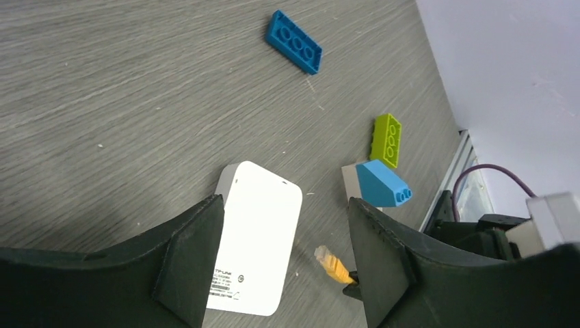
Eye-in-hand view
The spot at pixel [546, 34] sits 48.7cm from the camera.
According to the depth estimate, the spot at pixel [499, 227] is 37.7cm from the camera.
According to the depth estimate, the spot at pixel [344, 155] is 33.8cm from the camera.
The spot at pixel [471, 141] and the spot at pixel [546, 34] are 24.0cm apart.
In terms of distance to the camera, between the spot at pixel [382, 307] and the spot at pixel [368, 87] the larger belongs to the spot at pixel [368, 87].
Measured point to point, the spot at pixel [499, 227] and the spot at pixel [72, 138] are 45.7cm apart.
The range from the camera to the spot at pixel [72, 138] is 16.7cm.
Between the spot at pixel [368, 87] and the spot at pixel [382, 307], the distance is 34.4cm.
